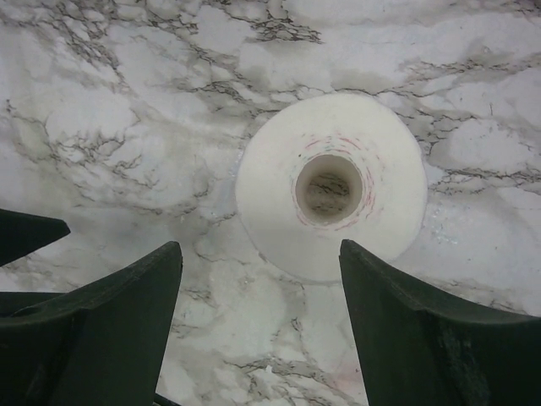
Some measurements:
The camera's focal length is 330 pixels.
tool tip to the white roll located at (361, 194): 7.6 centimeters.
